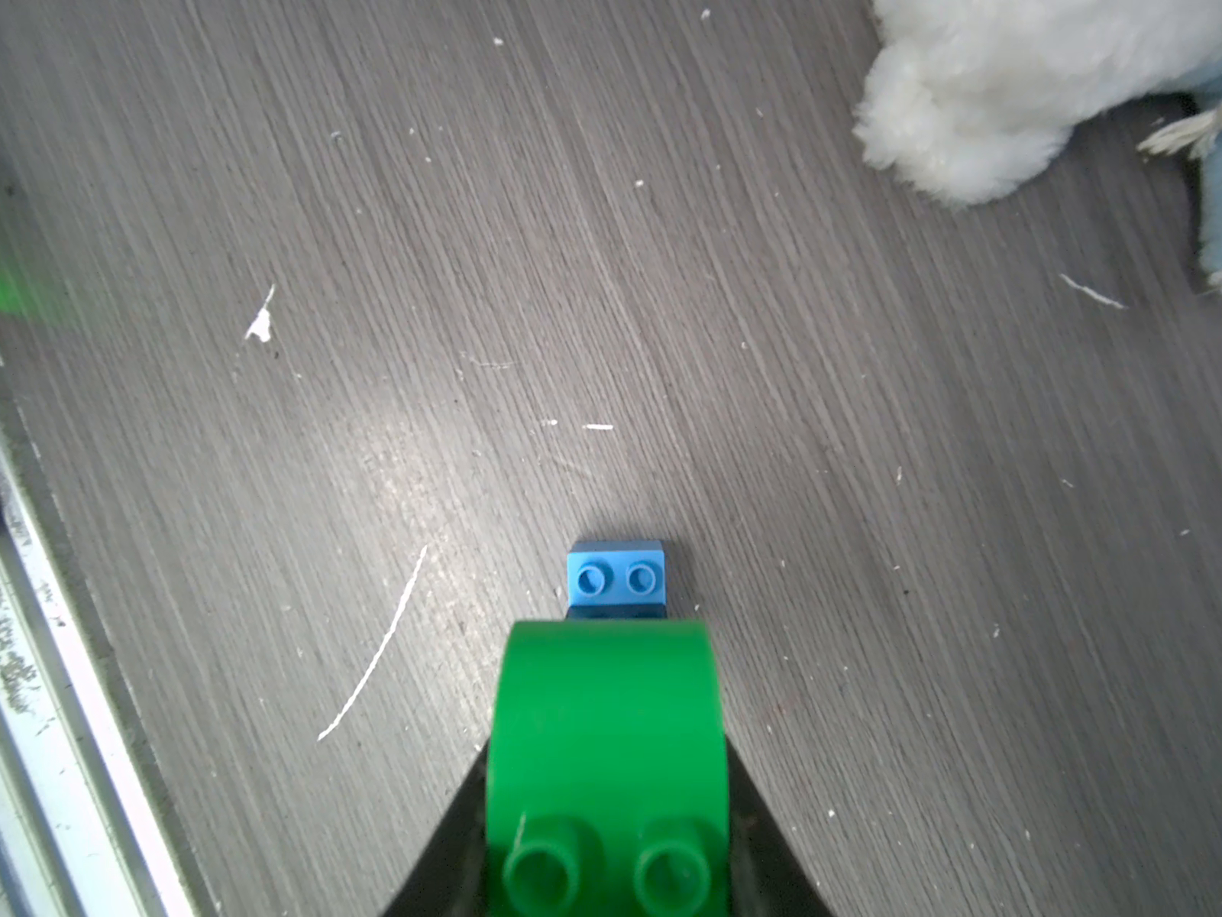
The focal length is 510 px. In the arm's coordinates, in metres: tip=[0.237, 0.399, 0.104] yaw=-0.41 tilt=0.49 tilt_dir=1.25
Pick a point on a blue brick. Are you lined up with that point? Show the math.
Blue brick: at (617, 578)
Spot straight below the gripper: (620, 755)
Error right in the image ≈ -0.004 m
Error up in the image ≈ 0.018 m
Image right, in the arm's axes = (cos(yaw), sin(yaw)) = (cos(-0.41), sin(-0.41)) = (0.917, -0.399)
Image up, in the arm's axes = (-sin(yaw), cos(yaw)) = (0.399, 0.917)
Move = error right × image right + error up × image up = -0.004 × (0.917, -0.399) + 0.018 × (0.399, 0.917) = (0.004, 0.018) m
Target = tip + move = (0.237, 0.399) + (0.004, 0.018) = (0.241, 0.417) m
Distance to move = √(0.004² + 0.018²) = 0.018 m
Lined up (within 0.02 m)? 0.018 < 0.02, so yes
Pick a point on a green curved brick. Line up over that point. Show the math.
Green curved brick: at (609, 715)
Spot straight below the gripper: (620, 755)
Error right in the image ≈ -0.001 m
Error up in the image ≈ 0.017 m
Image right, in the arm's axes = (cos(yaw), sin(yaw)) = (cos(-0.41), sin(-0.41)) = (0.917, -0.399)
Image up, in the arm's axes = (-sin(yaw), cos(yaw)) = (0.399, 0.917)
Move = error right × image right + error up × image up = -0.001 × (0.917, -0.399) + 0.017 × (0.399, 0.917) = (0.006, 0.016) m
Target = tip + move = (0.237, 0.399) + (0.006, 0.016) = (0.243, 0.415) m
Distance to move = √(0.006² + 0.016²) = 0.017 m
Lined up before moving (within 0.02 m)? 0.017 < 0.02, so yes
